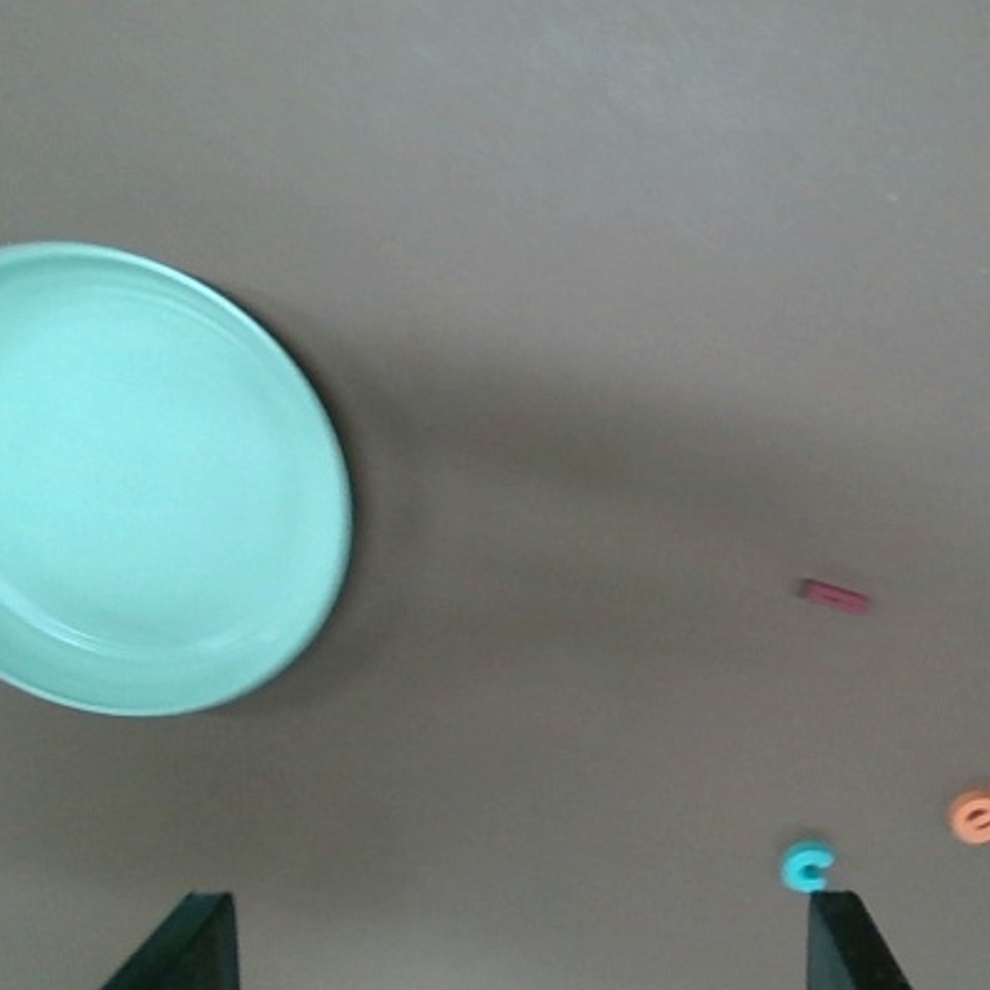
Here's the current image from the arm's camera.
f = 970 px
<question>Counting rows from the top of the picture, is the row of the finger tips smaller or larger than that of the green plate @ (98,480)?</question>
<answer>Larger</answer>
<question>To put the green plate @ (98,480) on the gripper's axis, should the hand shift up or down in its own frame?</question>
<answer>Up</answer>
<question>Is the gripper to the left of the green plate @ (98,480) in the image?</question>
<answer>Nope</answer>
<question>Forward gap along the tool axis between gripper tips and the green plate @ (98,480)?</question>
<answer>~9.9 inches</answer>
